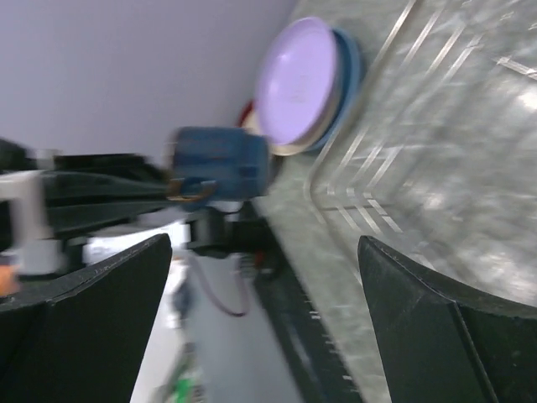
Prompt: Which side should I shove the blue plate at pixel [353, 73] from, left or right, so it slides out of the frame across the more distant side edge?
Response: right

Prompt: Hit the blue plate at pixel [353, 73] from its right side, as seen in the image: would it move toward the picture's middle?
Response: yes

